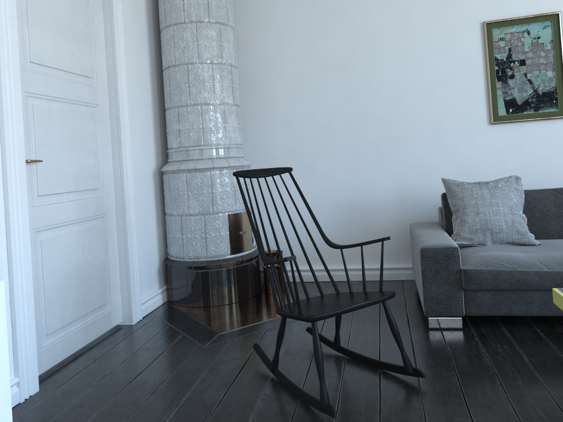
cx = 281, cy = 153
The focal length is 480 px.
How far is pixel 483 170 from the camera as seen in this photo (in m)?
3.84

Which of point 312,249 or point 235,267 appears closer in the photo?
point 235,267

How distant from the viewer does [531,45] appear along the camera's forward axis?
12.4ft

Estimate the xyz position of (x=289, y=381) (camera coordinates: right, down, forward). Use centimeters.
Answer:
(4, 104, 220)

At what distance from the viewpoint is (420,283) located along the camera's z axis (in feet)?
9.59

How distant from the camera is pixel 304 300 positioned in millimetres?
2457

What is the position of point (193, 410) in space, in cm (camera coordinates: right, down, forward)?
(-38, 110, 207)

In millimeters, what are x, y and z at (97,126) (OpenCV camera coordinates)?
(-1206, -174, 3166)

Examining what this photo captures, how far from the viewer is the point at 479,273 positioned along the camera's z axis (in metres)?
2.73

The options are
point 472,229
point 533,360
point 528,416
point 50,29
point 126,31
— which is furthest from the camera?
point 126,31

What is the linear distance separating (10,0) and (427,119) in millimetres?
2987

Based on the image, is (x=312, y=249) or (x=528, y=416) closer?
(x=528, y=416)

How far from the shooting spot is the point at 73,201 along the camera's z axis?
2.86 meters

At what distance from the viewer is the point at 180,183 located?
11.9 ft

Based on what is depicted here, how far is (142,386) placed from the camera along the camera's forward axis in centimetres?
233

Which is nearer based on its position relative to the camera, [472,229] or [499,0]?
[472,229]

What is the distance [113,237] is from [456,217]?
232 centimetres

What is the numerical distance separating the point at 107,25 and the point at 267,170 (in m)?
1.57

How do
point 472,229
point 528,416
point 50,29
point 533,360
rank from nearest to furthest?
point 528,416 → point 533,360 → point 50,29 → point 472,229

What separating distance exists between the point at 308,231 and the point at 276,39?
2.08m

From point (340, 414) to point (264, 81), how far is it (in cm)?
282

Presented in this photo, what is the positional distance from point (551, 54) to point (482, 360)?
2505 millimetres

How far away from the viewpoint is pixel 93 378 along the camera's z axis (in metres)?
2.46
